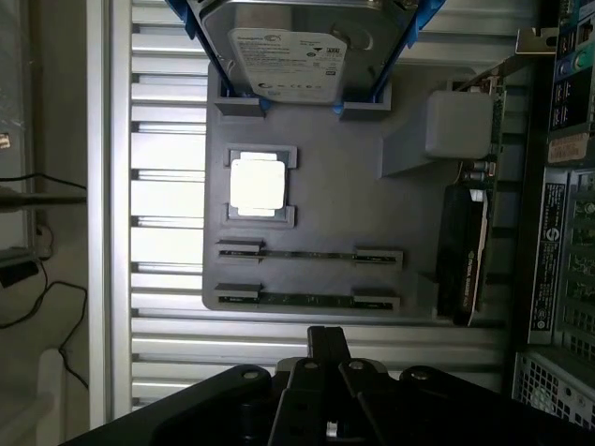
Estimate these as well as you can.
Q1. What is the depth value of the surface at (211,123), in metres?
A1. 0.30 m

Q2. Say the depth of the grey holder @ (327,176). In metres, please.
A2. 0.30 m

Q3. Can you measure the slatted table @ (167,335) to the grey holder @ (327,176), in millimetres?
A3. 196 mm

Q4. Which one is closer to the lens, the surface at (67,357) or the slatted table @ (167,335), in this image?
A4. The slatted table @ (167,335)

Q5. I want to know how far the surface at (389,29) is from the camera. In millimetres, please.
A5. 173 mm

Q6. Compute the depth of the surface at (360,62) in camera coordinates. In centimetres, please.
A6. 21 cm

